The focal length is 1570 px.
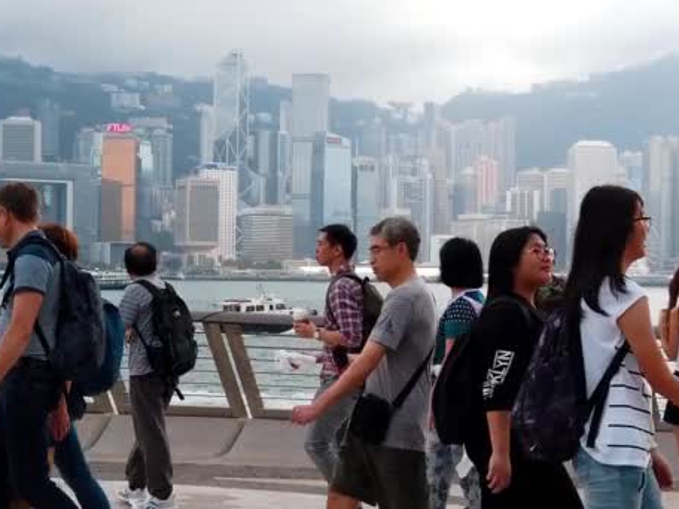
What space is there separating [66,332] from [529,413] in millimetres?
1913

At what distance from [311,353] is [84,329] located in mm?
1588

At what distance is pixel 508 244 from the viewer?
4.80 meters

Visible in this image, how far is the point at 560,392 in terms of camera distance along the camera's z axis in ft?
13.6

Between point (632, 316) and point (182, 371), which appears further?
point (182, 371)

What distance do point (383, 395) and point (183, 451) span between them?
4633 mm

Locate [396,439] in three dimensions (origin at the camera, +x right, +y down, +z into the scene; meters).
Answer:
(0.20, 0.65, 5.46)

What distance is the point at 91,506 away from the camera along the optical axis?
19.2ft

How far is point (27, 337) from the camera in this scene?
207 inches

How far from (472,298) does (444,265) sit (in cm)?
25

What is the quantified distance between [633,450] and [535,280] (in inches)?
31.1

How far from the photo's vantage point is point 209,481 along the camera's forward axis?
909 cm

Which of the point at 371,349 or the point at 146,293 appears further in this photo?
the point at 146,293

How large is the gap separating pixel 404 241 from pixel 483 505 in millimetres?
1387

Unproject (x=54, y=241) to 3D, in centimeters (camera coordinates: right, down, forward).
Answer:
(-119, -5, 652)

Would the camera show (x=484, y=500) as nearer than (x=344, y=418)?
Yes

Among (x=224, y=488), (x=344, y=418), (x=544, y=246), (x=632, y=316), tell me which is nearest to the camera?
(x=632, y=316)

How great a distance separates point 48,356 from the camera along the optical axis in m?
5.40

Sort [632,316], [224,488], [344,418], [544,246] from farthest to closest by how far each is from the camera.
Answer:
1. [224,488]
2. [344,418]
3. [544,246]
4. [632,316]

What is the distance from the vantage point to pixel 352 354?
21.6 feet

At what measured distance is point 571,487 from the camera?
14.8 ft

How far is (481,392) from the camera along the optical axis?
4.65m

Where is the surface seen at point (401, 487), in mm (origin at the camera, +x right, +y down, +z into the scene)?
(215, 811, 5457)
